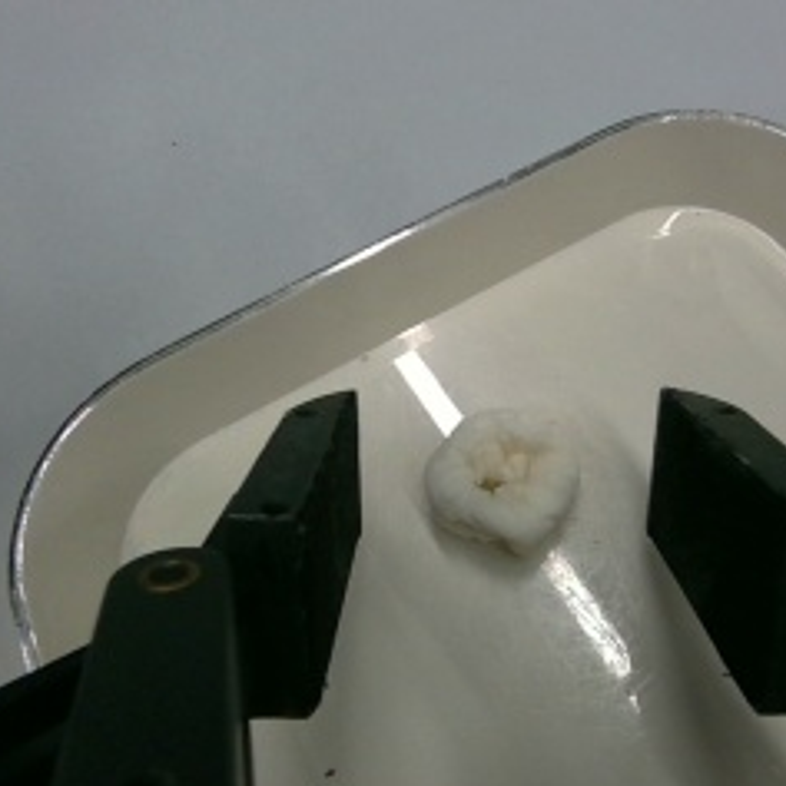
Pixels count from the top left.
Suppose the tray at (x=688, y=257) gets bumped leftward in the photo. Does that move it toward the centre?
Yes
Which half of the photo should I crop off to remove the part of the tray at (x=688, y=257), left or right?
Right
